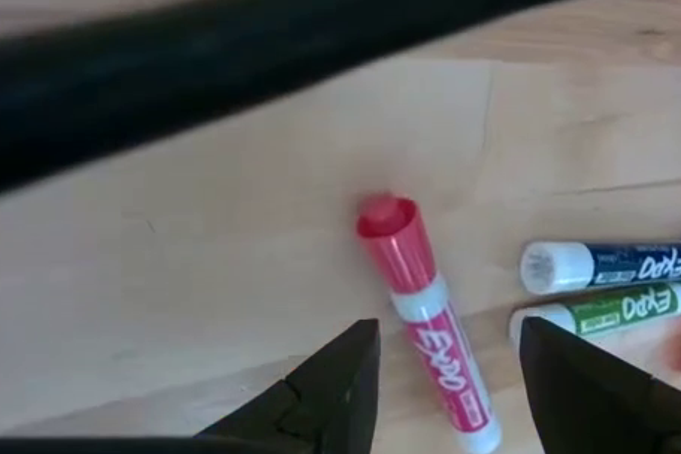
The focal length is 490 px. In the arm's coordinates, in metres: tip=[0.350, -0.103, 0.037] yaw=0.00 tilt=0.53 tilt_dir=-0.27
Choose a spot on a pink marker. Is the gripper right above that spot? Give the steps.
Pink marker: pixel (393, 233)
Where the gripper would land: (387, 278)
Gap right in the picture ~ 0.001 m
Gap up in the picture ~ 0.014 m
Picture right, in the arm's axes = (cos(yaw), sin(yaw)) = (cos(0.00), sin(0.00)) = (1.000, 0.000)
Picture up, in the arm's axes = (-sin(yaw), cos(yaw)) = (0.000, 1.000)
Move = gap right * picture right + gap up * picture up = 0.001 * (1.000, 0.000) + 0.014 * (0.000, 1.000) = (0.001, 0.014) m
Target = tip + move = (0.350, -0.103) + (0.001, 0.014) = (0.351, -0.089) m
Length of the move = sqrt(0.001**2 + 0.014**2) = 0.014 m
Lined up (within 0.02 m)? 0.014 < 0.02, so yes
